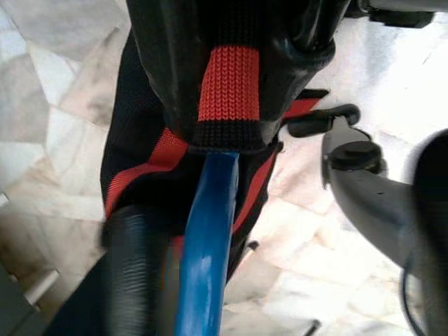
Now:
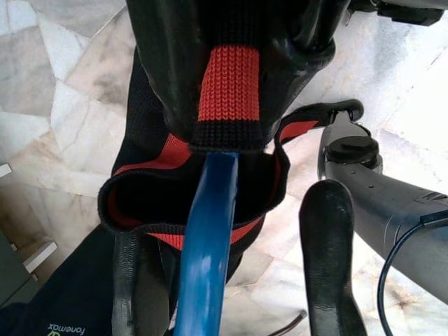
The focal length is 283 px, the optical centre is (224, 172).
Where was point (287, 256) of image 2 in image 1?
[295, 266]
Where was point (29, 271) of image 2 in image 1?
[31, 302]
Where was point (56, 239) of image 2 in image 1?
[57, 267]
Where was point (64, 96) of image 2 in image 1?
[58, 122]
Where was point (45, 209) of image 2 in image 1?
[44, 237]
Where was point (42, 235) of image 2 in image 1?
[42, 264]
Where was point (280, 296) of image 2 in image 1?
[291, 308]
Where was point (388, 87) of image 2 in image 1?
[382, 90]
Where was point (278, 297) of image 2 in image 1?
[289, 309]
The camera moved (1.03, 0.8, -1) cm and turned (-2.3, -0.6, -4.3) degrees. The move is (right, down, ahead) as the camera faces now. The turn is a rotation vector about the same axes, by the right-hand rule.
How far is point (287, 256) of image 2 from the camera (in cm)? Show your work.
In image 1: (295, 266)
Lens distortion: small
With the camera's turn undone = (295, 266) rotated by (2.3, 0.6, 4.3) degrees = (290, 259)
Parallax in x = 290 − 287 = 3 px, too small to triangulate
Depth ≈ 100.1 cm
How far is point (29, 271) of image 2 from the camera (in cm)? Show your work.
In image 1: (31, 302)
Lens distortion: small
With the camera's turn undone = (31, 302) rotated by (2.3, 0.6, 4.3) degrees = (30, 273)
Parallax in y = 273 − 271 = 2 px, too small to triangulate
Depth ≈ 104.4 cm
